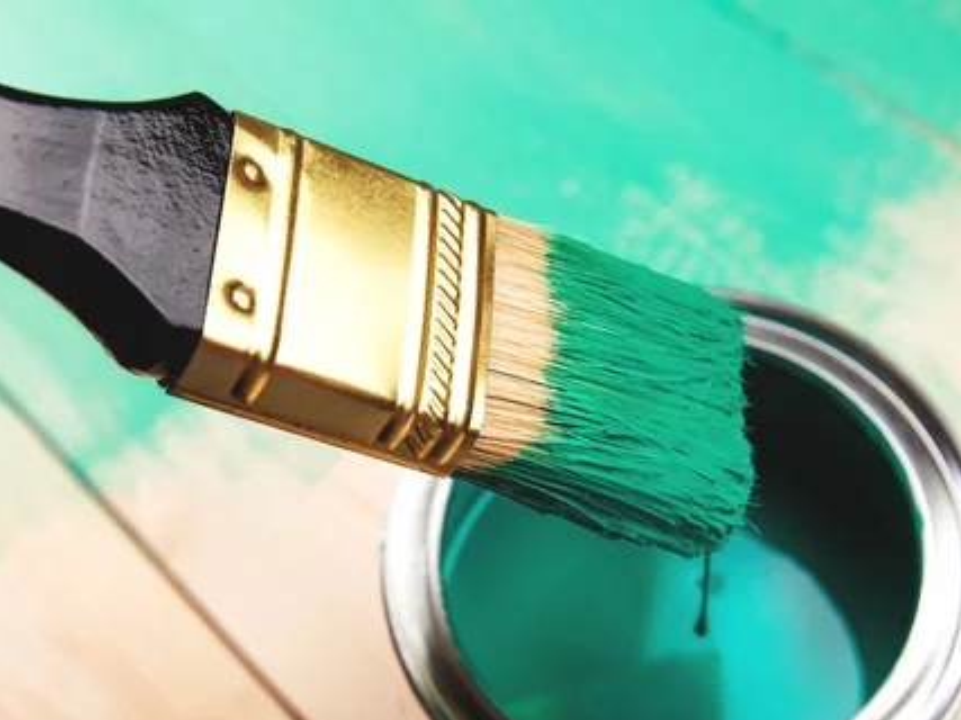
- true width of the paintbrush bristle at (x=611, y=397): 5.3 cm
